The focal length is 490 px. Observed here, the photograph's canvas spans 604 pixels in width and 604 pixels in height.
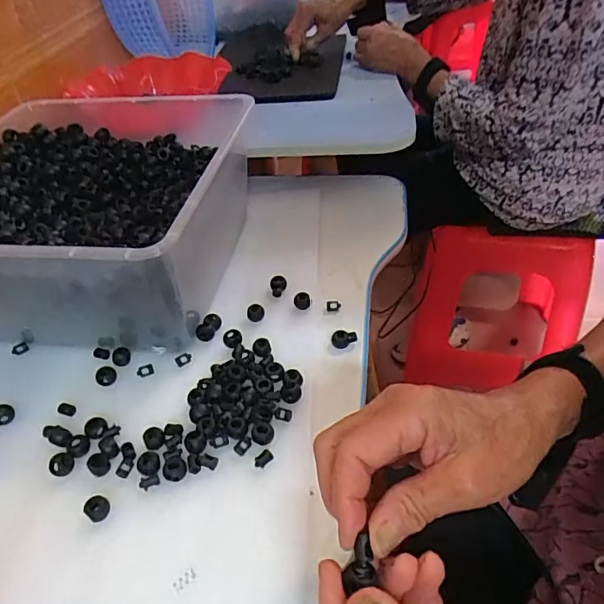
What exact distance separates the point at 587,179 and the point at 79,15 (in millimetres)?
839

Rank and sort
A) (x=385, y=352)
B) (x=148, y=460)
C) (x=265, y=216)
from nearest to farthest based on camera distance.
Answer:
(x=148, y=460)
(x=265, y=216)
(x=385, y=352)

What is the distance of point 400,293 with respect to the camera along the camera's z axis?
1.365m

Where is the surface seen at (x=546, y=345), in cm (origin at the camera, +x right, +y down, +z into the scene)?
(50.6, 9.1, 101.1)

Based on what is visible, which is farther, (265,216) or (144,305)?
(265,216)

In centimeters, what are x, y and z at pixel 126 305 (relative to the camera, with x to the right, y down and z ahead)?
(-15.3, 0.3, 42.6)

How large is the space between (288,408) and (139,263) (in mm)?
167

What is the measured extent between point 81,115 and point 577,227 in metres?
0.789

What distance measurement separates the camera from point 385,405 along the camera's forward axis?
0.261 metres

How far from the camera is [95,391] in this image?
43.9cm

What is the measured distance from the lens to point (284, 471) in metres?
0.374

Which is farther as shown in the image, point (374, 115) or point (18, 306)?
point (374, 115)

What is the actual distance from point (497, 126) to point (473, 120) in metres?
0.045

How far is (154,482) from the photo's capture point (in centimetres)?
36.8

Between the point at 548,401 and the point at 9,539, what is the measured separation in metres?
0.374

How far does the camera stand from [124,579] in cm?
32.4

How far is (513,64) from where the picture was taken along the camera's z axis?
2.132ft

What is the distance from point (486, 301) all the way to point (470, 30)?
4.963 ft

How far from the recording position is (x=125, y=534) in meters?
0.343

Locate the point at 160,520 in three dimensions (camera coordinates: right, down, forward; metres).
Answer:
(-0.101, 0.155, 0.348)

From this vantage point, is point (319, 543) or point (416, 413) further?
point (319, 543)

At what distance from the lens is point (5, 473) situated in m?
0.387

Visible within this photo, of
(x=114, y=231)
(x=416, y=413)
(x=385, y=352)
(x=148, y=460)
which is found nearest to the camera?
(x=416, y=413)
